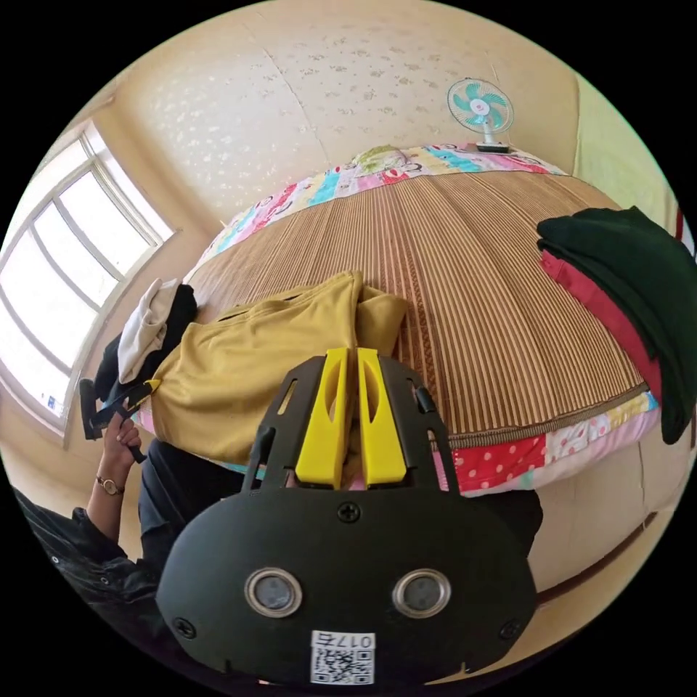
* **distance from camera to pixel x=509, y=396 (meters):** 0.198
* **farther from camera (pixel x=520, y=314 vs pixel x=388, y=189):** pixel x=388, y=189
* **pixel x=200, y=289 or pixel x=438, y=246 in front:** pixel x=438, y=246
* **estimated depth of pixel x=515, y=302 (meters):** 0.250
